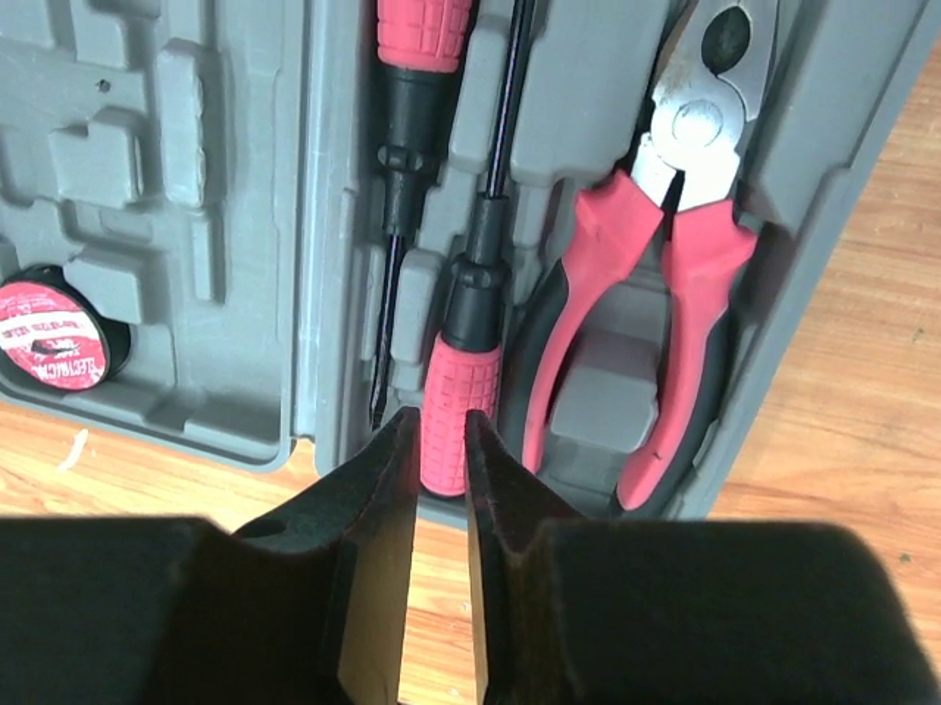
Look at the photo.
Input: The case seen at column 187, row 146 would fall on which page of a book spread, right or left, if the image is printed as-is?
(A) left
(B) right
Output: A
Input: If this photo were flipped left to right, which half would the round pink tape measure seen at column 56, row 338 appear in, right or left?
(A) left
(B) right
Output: B
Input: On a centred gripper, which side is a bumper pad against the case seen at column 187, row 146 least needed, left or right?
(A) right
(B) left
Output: A
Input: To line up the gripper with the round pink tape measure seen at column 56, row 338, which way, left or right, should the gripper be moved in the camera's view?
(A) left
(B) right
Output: A
